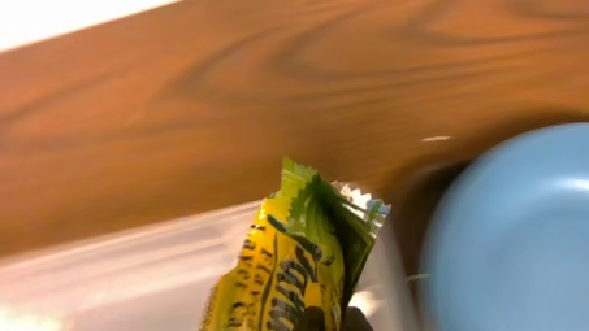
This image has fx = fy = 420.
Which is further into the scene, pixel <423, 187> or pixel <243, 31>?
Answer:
Pixel <243, 31>
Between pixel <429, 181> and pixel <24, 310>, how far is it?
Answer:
31.6 cm
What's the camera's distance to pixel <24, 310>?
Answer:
32.6 cm
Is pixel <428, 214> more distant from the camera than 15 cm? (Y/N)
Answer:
Y
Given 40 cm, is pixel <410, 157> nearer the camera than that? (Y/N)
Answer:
Y
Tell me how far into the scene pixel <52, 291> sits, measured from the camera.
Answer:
32.8 cm
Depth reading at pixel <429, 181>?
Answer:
30.0 cm
